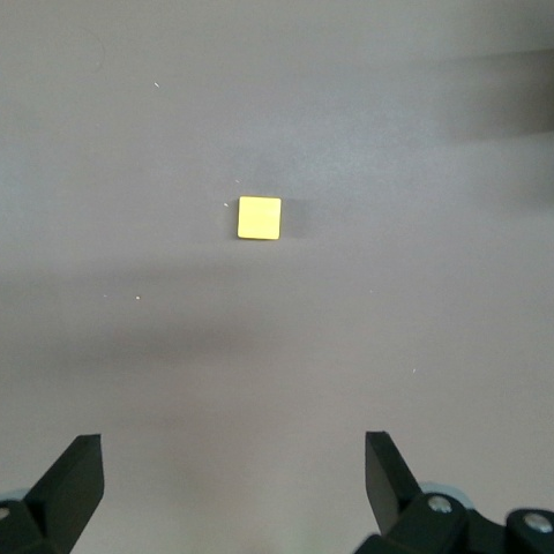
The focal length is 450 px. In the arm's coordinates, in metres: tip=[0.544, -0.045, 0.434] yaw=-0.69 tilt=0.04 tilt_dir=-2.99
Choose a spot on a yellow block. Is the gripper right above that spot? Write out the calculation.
Yellow block: pixel (259, 218)
Spot straight below the gripper: (262, 274)
Error right in the picture ≈ -0.001 m
Error up in the picture ≈ 0.074 m
Picture right, in the arm's axes = (cos(yaw), sin(yaw)) = (cos(-0.69), sin(-0.69)) = (0.771, -0.637)
Picture up, in the arm's axes = (-sin(yaw), cos(yaw)) = (0.637, 0.771)
Move = error right × picture right + error up × picture up = -0.001 × (0.771, -0.637) + 0.074 × (0.637, 0.771) = (0.046, 0.058) m
Target = tip + move = (0.544, -0.045) + (0.046, 0.058) = (0.590, 0.013) m
Distance to move = √(0.046² + 0.058²) = 0.074 m
Lined up (within 0.02 m)? 0.074 ≥ 0.02, so no
